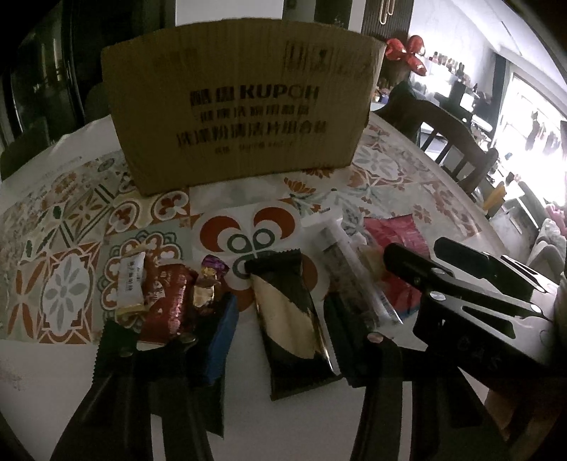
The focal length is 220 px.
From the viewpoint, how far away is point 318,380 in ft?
0.32

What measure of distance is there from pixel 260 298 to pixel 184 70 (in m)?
0.16

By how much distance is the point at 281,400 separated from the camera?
98mm

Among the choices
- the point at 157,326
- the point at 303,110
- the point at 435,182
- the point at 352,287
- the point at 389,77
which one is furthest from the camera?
the point at 389,77

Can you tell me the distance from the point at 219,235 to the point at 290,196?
0.07m

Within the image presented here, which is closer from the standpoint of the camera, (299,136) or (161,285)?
(161,285)

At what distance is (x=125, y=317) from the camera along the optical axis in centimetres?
11.6

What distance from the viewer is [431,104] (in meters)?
0.38

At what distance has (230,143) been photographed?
6.62 inches

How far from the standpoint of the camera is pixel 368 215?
0.19 meters

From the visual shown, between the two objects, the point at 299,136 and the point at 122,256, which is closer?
the point at 122,256

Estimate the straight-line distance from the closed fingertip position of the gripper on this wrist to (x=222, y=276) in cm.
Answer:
4.1

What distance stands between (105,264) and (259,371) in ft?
0.49

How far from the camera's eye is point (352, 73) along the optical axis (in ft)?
0.45

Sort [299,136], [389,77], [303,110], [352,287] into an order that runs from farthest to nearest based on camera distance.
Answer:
[389,77] > [299,136] > [303,110] > [352,287]

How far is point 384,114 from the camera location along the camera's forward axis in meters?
0.50

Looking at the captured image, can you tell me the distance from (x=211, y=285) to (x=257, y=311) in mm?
32

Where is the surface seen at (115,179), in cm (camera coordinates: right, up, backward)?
(-20.3, 7.6, -20.3)

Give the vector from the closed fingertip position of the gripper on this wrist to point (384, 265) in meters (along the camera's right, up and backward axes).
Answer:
(0.072, 0.018, -0.008)

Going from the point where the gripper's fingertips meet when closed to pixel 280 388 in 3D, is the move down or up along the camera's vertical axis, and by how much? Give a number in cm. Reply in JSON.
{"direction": "down", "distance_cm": 4.3}

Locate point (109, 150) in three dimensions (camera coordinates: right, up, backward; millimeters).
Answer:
(-279, 147, -250)

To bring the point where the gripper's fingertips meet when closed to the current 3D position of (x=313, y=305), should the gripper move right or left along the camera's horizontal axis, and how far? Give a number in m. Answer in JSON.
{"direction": "right", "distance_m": 0.020}

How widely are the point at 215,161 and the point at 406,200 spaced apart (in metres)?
0.20

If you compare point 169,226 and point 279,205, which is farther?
point 279,205

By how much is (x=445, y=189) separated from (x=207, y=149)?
12.14 inches

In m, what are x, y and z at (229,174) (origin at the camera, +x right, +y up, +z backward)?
(-0.049, 0.063, -0.196)

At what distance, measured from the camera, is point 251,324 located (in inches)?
4.92
